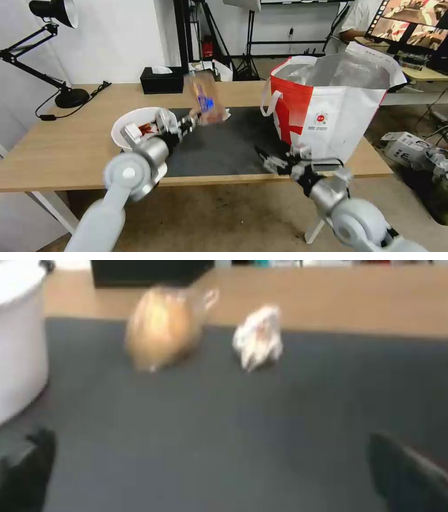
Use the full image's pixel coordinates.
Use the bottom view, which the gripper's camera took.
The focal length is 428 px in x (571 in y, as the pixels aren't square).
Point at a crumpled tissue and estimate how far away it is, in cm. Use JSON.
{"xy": [259, 337], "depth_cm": 45.4}
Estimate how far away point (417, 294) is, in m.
0.563
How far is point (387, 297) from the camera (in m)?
0.572
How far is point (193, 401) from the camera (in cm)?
43.4
